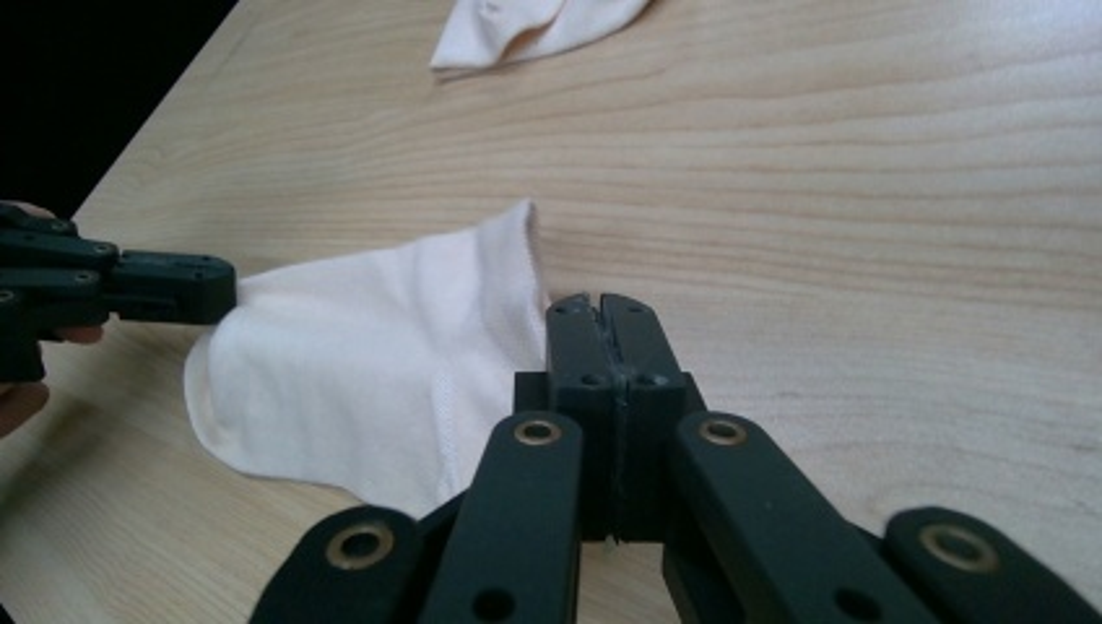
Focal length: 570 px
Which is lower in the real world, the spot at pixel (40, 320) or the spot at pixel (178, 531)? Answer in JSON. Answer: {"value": "spot at pixel (178, 531)"}
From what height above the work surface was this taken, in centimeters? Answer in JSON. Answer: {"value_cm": 12.7}
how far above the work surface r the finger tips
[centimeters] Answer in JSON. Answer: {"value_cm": 3.5}
